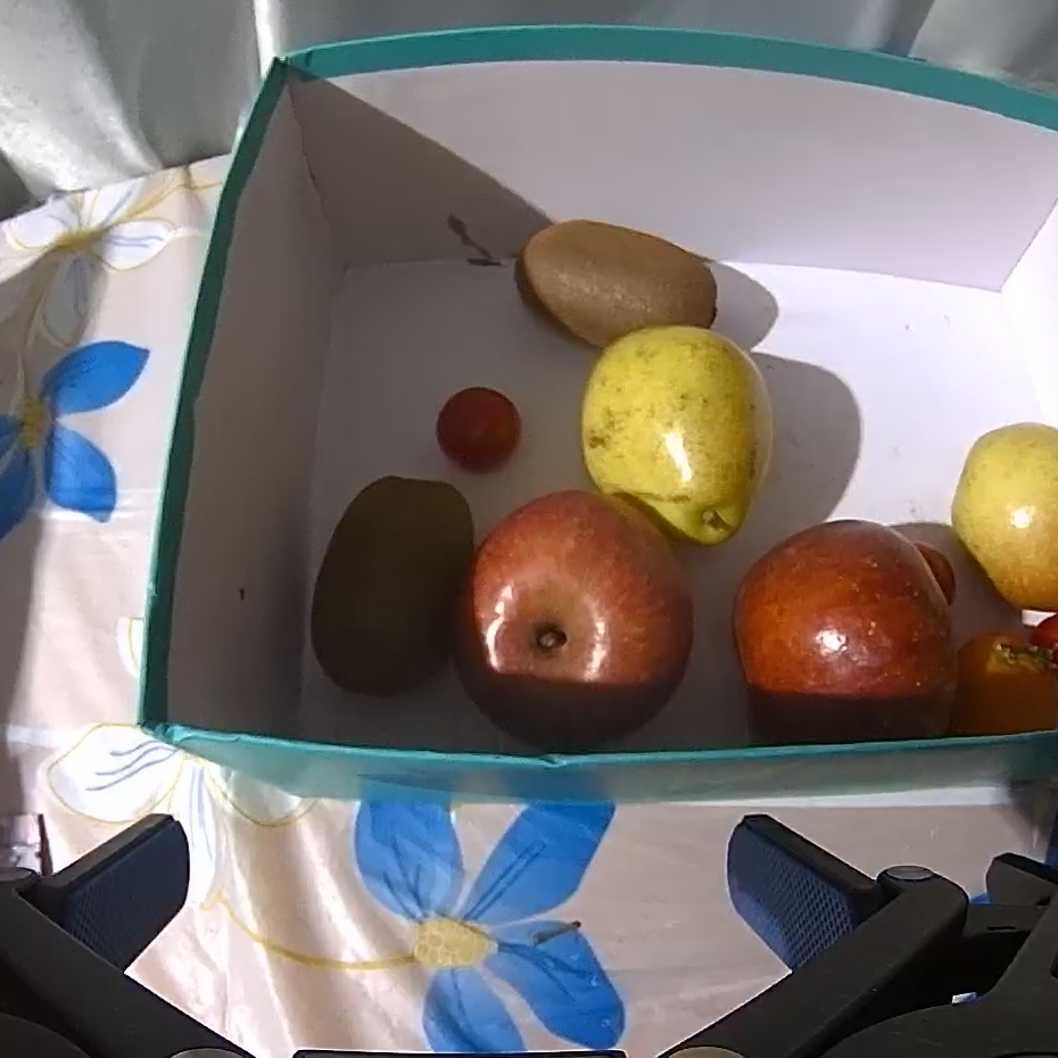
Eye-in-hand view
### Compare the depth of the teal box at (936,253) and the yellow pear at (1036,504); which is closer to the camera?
The yellow pear, by the look of it.

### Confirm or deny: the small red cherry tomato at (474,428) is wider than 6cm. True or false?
False.

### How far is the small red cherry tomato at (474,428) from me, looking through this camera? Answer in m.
Looks like 0.267m.

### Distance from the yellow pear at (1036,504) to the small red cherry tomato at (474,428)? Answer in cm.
Just about 17.9cm.

